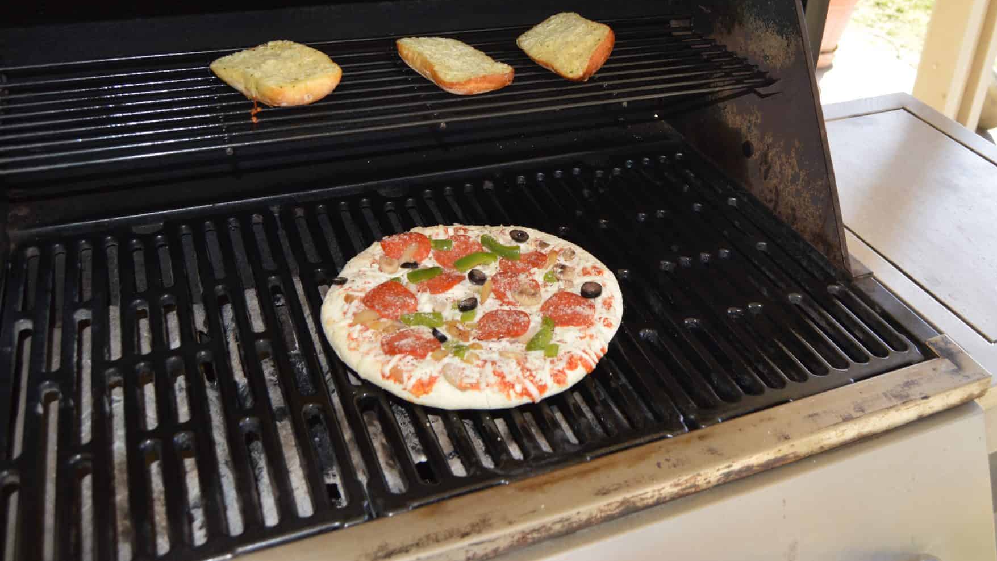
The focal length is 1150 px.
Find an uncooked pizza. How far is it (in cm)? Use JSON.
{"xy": [474, 315], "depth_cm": 120.3}
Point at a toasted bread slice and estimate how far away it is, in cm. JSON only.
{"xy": [279, 73], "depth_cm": 127.5}
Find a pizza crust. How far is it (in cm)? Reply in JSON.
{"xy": [495, 387], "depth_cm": 109.1}
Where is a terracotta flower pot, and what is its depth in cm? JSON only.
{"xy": [837, 21], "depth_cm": 335.0}
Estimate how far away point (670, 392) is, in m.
1.130
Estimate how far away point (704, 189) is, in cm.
147.7
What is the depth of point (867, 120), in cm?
176.1
